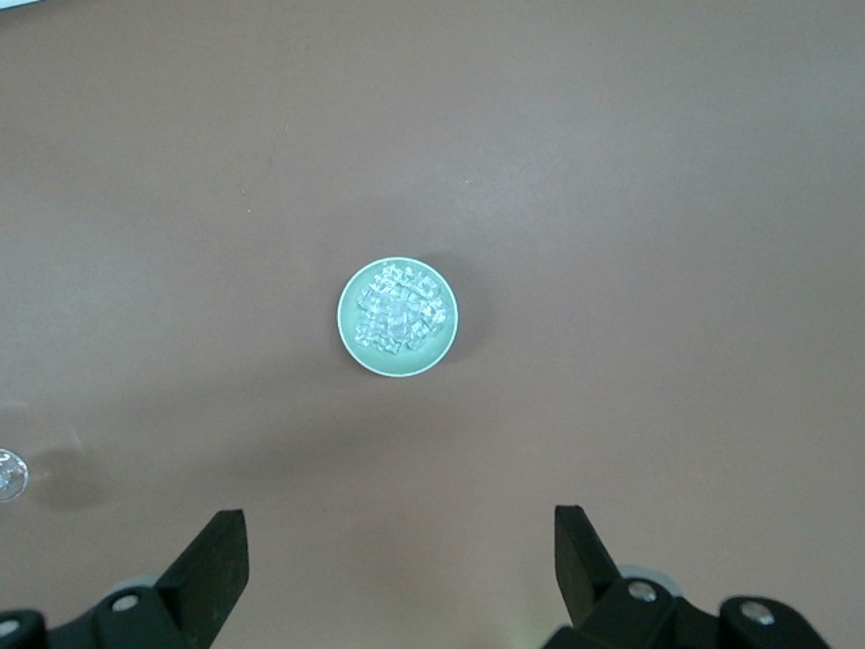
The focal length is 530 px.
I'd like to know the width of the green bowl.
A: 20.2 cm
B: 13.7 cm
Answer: B
